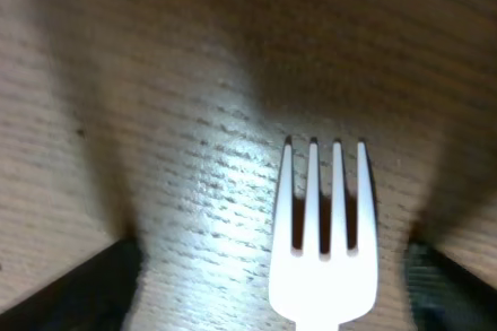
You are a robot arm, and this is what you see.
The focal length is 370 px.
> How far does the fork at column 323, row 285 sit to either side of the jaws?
1.4 cm right.
